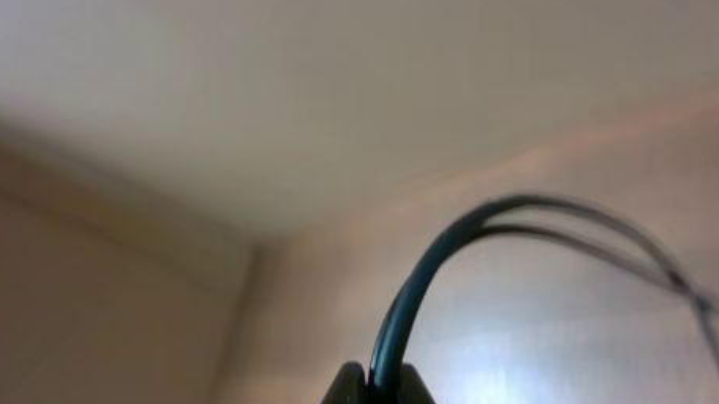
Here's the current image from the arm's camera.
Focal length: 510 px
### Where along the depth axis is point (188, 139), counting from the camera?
77.8 cm

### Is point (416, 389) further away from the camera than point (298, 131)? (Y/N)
N

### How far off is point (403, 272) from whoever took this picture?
71.2 cm

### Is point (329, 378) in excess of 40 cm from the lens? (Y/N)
Y

